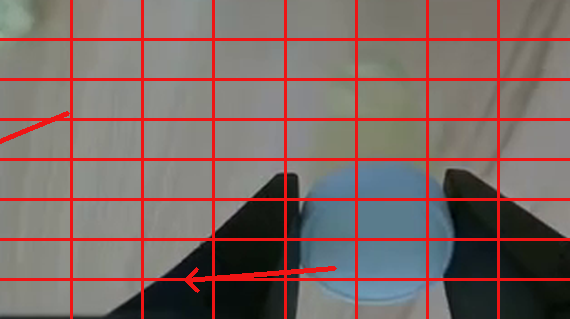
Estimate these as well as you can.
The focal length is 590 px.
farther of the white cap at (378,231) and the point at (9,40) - the point at (9,40)
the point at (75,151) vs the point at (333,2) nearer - the point at (333,2)
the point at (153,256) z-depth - 229mm
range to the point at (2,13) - 172mm
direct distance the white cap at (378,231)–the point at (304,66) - 92mm
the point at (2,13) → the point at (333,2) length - 97mm
